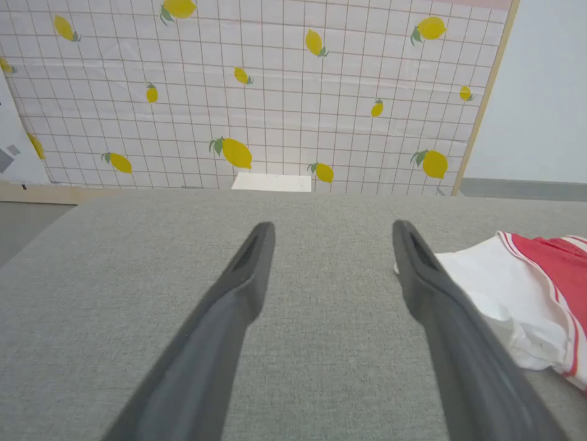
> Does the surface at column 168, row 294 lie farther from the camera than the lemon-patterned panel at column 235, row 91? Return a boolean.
false
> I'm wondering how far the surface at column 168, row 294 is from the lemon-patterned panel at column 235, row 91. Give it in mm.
658mm
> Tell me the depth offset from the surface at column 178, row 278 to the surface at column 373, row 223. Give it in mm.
66mm
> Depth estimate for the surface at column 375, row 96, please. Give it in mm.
761mm
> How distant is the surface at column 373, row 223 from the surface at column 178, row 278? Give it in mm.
198mm
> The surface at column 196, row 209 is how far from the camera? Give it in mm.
352mm
